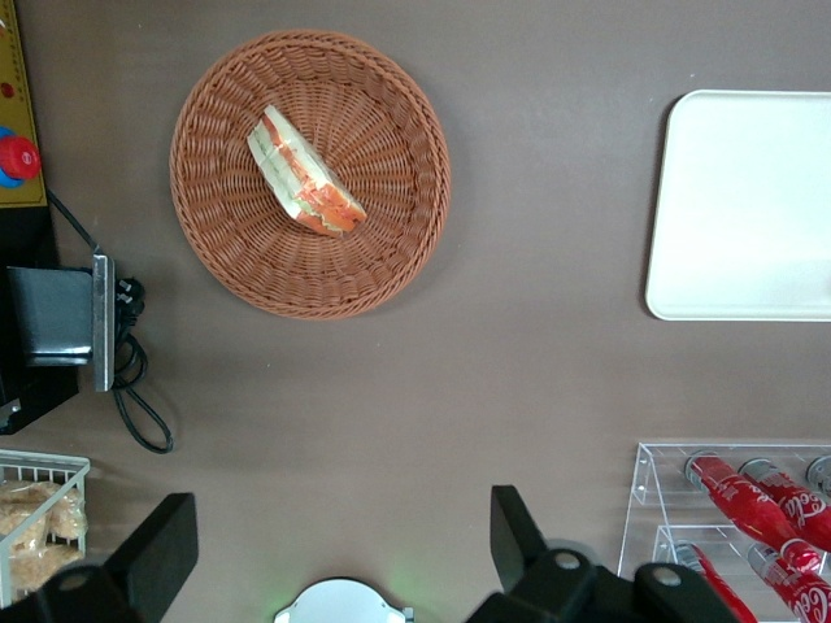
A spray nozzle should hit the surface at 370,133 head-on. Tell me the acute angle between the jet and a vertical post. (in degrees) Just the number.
1
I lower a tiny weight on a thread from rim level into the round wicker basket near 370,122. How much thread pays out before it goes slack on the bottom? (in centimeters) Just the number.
4.3
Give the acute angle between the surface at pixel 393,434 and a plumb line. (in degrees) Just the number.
90
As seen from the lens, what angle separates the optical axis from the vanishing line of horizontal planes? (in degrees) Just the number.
76
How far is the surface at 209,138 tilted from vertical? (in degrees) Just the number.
34
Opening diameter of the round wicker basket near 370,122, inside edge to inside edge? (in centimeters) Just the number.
27.4
